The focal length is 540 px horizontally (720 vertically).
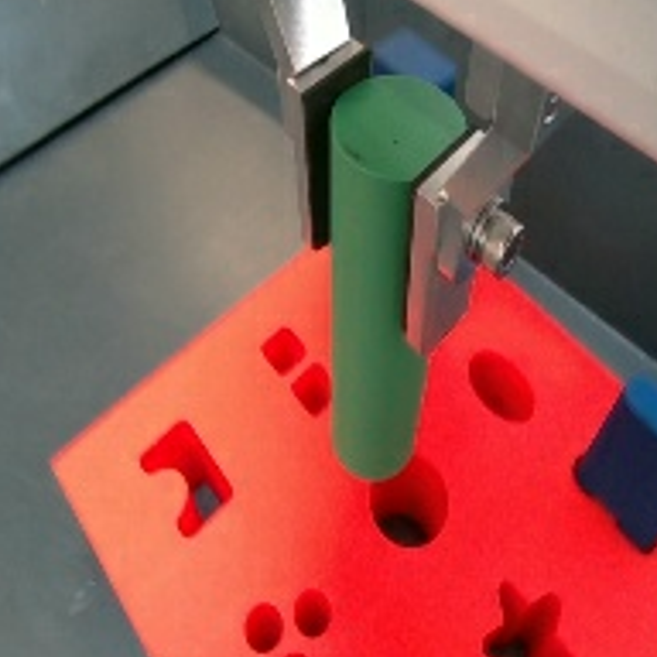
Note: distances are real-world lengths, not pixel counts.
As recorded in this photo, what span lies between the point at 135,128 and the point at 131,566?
12.24 inches

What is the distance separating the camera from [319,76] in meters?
0.137

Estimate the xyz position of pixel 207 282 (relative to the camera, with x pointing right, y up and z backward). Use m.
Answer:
(-0.082, 0.023, -0.370)

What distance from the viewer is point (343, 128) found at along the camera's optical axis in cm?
13.2

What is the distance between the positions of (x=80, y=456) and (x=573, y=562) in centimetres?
22.5

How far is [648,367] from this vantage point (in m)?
0.330

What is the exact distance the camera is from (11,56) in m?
0.432

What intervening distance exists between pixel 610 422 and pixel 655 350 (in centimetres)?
14.9

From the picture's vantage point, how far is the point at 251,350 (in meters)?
0.279

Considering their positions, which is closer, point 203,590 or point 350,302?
point 350,302

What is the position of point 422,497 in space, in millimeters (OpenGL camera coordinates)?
(47, -63, -261)

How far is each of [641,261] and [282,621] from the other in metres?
0.265

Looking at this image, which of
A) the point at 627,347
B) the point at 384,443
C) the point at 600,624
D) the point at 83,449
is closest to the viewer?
the point at 384,443

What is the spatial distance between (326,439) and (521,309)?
12.3 cm

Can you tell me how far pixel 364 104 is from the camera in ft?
0.450

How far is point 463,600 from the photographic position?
0.215 m

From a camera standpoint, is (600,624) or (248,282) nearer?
(600,624)

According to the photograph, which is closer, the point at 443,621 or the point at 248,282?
the point at 443,621

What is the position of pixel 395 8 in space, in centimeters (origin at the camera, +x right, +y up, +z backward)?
(4.9, 17.3, -39.2)

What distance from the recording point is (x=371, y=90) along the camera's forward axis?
5.54 inches

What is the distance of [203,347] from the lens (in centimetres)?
28.1

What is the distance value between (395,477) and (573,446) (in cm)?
8.7

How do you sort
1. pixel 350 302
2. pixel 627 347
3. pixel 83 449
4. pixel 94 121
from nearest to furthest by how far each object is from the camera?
1. pixel 350 302
2. pixel 83 449
3. pixel 627 347
4. pixel 94 121
